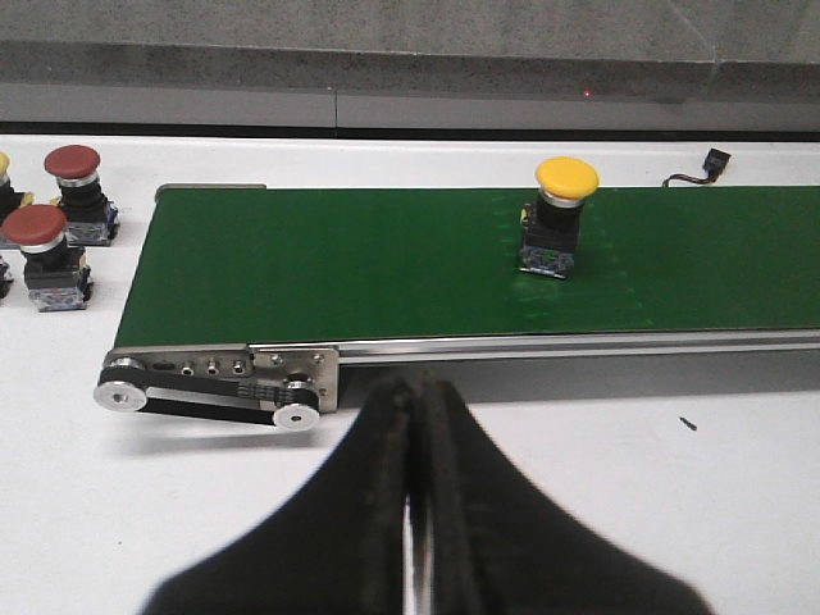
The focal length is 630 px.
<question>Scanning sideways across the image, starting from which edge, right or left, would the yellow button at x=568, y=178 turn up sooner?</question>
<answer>Right</answer>
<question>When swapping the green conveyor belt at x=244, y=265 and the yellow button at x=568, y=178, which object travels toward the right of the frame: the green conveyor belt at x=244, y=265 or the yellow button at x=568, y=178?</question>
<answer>The green conveyor belt</answer>
